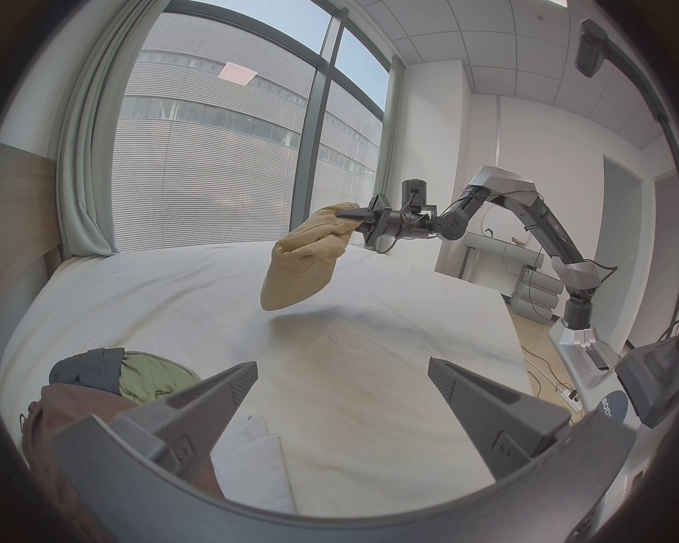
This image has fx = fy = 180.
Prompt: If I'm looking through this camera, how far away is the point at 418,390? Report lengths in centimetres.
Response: 26.8

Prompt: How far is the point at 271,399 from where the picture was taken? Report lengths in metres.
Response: 0.219

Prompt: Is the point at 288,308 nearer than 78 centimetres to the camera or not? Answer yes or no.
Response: yes

